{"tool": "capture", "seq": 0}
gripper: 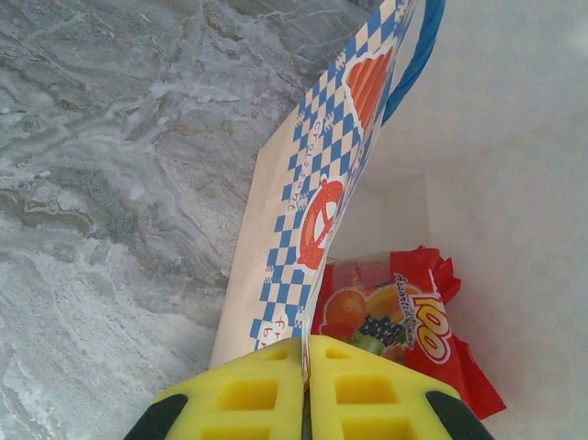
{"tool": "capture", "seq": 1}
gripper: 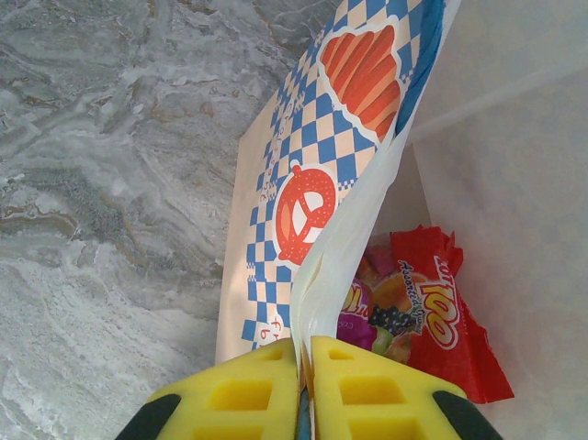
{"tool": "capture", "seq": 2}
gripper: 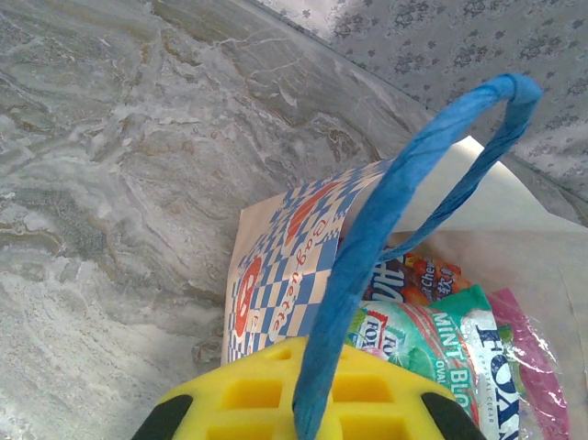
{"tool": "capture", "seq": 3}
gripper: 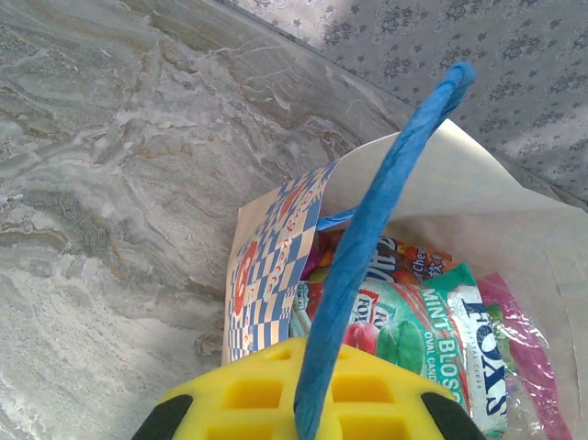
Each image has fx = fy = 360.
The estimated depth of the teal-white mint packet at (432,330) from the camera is 23 cm.
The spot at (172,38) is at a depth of 44 cm.
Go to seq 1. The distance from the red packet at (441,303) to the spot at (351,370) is 20 cm.
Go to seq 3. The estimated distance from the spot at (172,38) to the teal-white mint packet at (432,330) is 44 cm.
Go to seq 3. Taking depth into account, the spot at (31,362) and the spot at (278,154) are 33 cm apart.
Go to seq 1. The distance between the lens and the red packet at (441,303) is 25 cm.
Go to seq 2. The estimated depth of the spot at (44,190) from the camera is 32 cm.
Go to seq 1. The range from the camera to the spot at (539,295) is 24 cm.
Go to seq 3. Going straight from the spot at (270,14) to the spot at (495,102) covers 40 cm.
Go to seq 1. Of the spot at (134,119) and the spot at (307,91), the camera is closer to the spot at (307,91).
